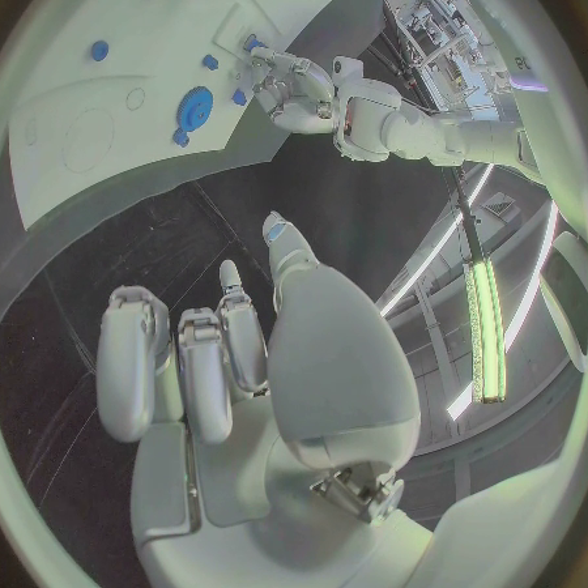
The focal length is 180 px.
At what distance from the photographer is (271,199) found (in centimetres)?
99.9

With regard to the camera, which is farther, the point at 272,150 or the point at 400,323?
the point at 400,323

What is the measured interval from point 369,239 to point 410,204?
412mm

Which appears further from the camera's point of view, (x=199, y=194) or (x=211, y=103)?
(x=199, y=194)

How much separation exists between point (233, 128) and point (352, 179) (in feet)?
2.90

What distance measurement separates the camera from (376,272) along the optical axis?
4.158 ft

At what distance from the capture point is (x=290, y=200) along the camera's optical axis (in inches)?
39.98

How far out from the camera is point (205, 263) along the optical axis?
2.781 feet

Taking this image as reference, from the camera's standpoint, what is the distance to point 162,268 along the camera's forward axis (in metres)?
0.67

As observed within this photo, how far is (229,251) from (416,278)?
2413 millimetres

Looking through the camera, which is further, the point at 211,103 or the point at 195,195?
the point at 195,195

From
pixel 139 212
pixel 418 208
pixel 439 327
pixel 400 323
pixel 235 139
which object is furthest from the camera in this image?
pixel 400 323

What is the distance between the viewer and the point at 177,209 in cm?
76.4

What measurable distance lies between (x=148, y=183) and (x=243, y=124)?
0.25 m

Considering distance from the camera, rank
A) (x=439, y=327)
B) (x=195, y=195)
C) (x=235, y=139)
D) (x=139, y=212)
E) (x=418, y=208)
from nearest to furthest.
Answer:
(x=235, y=139) → (x=139, y=212) → (x=195, y=195) → (x=418, y=208) → (x=439, y=327)

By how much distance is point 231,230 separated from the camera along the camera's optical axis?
102.3cm

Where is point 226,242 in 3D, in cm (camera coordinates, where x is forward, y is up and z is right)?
(97.7, 24.5, -39.6)

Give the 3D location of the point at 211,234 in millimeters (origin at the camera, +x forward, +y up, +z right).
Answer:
(901, 268, -464)

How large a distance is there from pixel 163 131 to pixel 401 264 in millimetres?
1501

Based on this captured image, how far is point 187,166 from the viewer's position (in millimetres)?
286

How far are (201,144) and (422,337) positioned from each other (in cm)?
318.0

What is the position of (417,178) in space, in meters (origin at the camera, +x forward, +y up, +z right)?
(1.005, 0.665, 0.912)

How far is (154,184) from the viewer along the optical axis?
0.772 ft
